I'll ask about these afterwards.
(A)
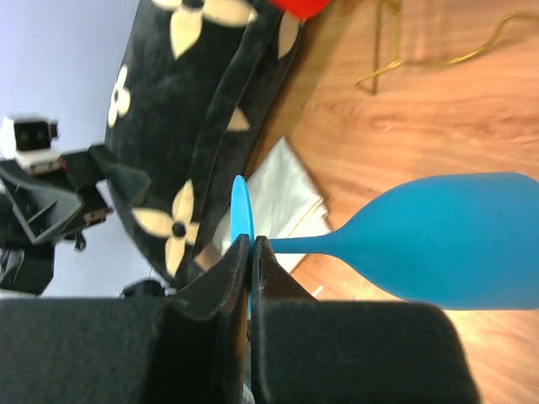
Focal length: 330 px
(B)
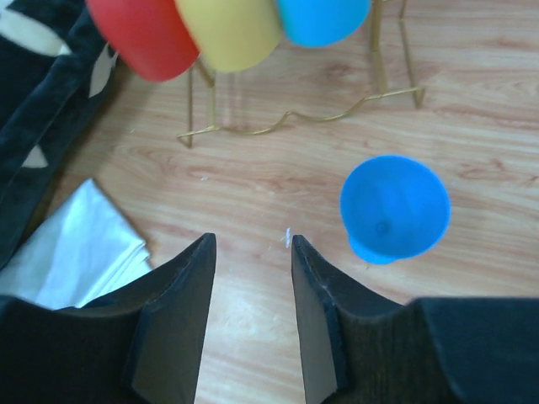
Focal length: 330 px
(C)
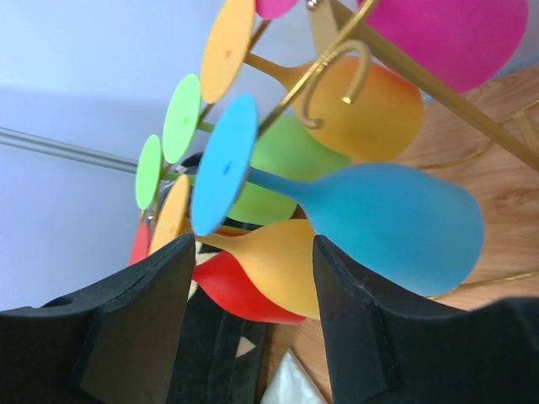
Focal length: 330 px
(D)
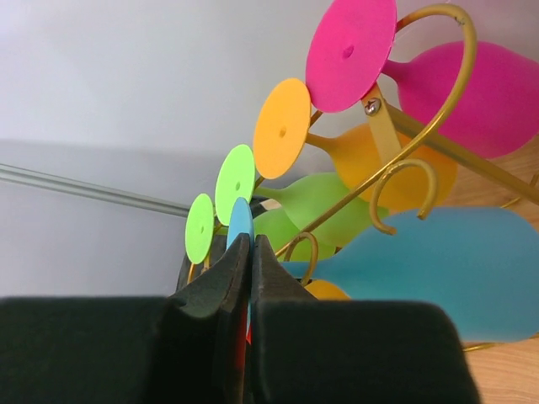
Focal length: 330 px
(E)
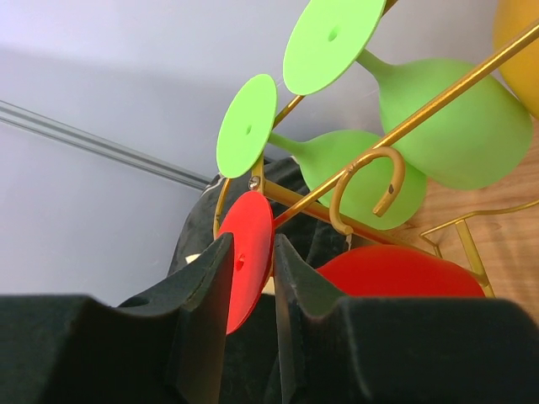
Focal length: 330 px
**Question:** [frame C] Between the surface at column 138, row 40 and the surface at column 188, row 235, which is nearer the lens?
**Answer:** Going with the surface at column 188, row 235.

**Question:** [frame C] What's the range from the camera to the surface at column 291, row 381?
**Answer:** The depth is 56.0 centimetres.

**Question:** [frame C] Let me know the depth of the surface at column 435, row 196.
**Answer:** Around 19.2 centimetres.

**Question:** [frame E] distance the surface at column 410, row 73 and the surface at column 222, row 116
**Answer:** That's roughly 38.6 centimetres.

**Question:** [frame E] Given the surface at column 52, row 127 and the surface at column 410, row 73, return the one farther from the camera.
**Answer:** Looks like the surface at column 52, row 127.

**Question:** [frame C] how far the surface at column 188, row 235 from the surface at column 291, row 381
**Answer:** They're about 52.0 centimetres apart.

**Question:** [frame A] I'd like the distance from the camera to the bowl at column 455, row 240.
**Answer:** 15.8 centimetres from the camera.

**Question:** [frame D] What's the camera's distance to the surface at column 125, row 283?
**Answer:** That's 84.5 centimetres.

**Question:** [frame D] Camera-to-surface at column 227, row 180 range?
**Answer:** I'd estimate 31.5 centimetres.

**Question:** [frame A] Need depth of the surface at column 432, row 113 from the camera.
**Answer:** 37.4 centimetres or so.

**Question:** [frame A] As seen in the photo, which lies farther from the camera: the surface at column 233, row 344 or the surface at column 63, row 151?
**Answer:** The surface at column 63, row 151 sits farther back.

